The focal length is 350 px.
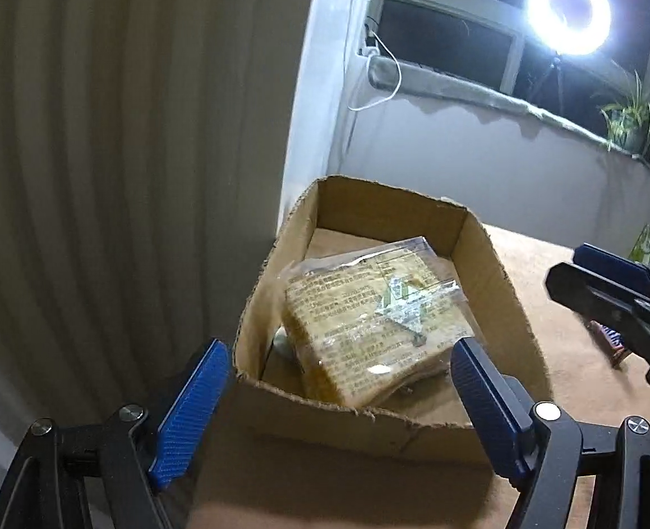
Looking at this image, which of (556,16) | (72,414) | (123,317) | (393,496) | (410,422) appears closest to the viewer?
(410,422)

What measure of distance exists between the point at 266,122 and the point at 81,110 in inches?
4.88

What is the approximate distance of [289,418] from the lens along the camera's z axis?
0.147 m

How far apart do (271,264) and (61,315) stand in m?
0.158

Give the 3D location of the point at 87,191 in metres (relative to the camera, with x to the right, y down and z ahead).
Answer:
(-0.165, -0.048, 0.195)

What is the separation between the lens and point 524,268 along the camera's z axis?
0.391 metres

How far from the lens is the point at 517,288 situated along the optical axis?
1.141ft

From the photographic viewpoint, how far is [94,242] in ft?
0.709

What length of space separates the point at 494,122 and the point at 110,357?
908 millimetres

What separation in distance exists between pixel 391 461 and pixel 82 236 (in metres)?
0.249

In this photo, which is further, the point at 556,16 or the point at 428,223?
the point at 556,16

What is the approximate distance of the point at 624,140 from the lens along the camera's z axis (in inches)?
26.82

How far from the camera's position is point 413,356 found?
0.188m

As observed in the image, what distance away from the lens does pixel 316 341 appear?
0.180 m

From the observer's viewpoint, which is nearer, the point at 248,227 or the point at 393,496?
the point at 393,496

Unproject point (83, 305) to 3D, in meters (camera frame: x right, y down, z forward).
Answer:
(-0.184, 0.033, 0.215)

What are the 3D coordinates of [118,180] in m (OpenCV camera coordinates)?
(-0.155, -0.061, 0.220)

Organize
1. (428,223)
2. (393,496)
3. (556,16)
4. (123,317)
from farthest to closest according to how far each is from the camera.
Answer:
(556,16)
(428,223)
(123,317)
(393,496)

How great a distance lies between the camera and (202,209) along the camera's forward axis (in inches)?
8.95

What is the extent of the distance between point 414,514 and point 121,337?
27.6cm

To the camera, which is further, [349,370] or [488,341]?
[488,341]

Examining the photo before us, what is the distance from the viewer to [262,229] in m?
0.228

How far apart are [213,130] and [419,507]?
0.250 meters
